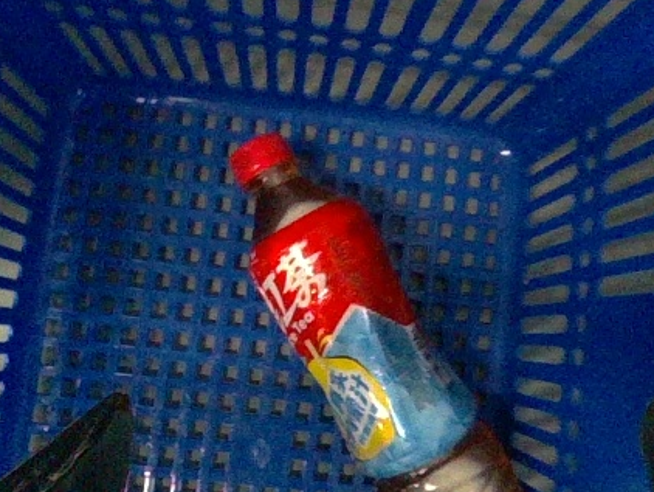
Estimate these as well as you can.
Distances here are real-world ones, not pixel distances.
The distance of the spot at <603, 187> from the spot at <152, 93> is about 0.241 meters.
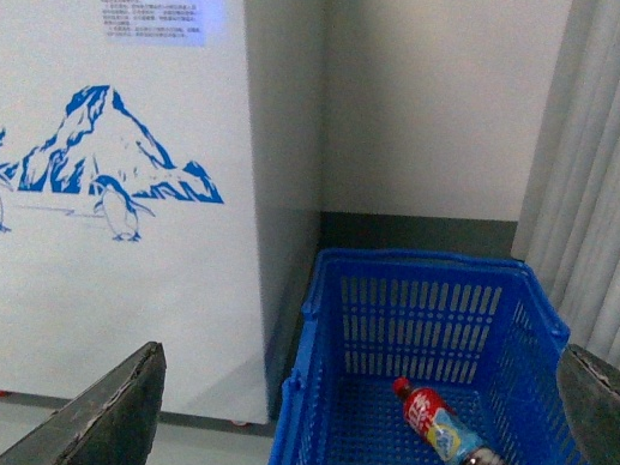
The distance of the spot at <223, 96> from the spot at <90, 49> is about 0.134 meters.
